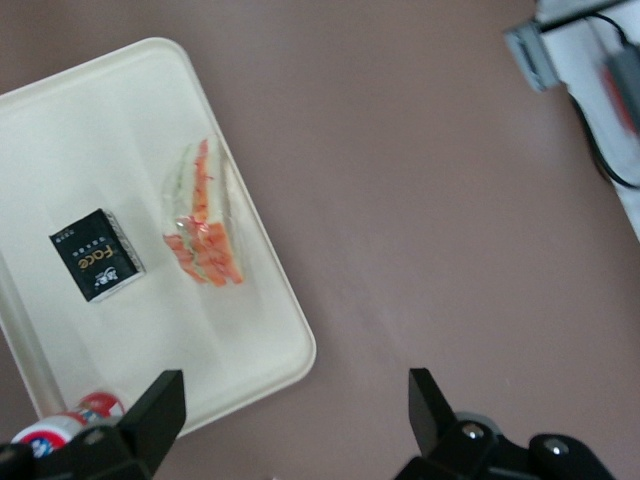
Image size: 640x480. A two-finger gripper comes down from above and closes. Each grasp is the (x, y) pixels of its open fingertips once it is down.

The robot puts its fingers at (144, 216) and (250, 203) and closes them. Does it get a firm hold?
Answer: Yes

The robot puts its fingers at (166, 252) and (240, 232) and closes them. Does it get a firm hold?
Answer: Yes

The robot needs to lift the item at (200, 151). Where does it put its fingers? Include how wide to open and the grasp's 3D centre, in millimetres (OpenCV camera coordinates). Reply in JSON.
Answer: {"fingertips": [[154, 218], [234, 186]], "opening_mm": 71, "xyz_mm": [-109, -32, 323]}

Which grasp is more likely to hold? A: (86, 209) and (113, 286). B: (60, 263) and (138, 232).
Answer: B

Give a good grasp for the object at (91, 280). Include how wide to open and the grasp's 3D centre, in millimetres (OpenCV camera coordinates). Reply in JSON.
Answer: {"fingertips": [[61, 268], [144, 240]], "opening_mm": 83, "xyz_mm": [-217, 14, 376]}

